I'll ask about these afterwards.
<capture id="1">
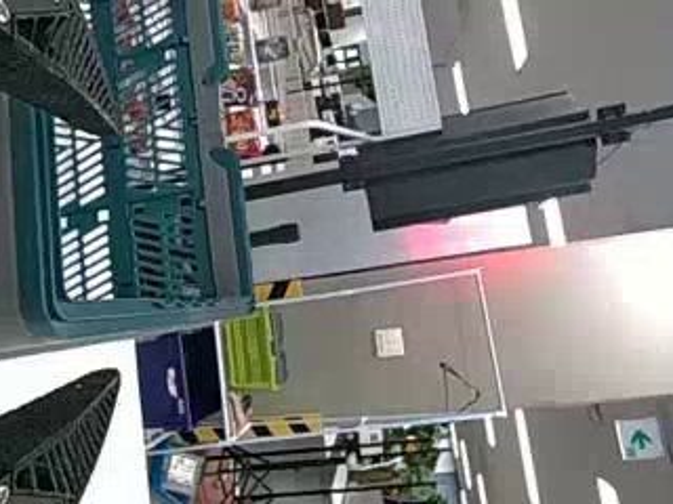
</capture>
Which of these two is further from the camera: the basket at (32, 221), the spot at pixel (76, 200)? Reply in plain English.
That would be the spot at pixel (76, 200).
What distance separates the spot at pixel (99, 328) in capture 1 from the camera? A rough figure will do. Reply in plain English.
It's about 0.2 meters away.
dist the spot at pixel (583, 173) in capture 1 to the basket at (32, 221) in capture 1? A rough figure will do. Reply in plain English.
My estimate is 1.6 meters.
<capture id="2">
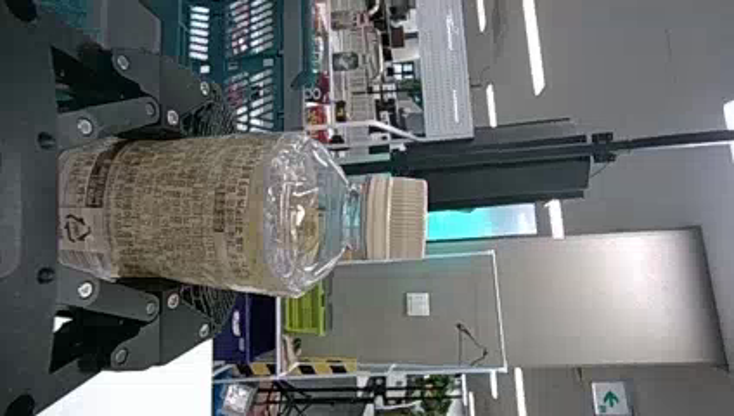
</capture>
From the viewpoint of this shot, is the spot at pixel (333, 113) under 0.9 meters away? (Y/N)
N
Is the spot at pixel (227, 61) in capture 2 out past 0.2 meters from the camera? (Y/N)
Y
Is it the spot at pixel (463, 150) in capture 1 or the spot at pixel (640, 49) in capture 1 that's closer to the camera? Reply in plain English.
It's the spot at pixel (463, 150) in capture 1.
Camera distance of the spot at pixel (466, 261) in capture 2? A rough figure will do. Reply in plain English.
Roughly 2.1 meters.
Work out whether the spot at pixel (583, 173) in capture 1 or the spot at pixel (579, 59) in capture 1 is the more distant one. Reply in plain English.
My answer is the spot at pixel (579, 59) in capture 1.
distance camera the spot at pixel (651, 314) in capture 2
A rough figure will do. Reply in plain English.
It's 1.9 meters away.
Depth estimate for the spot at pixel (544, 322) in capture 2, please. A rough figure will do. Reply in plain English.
About 2.0 meters from the camera.
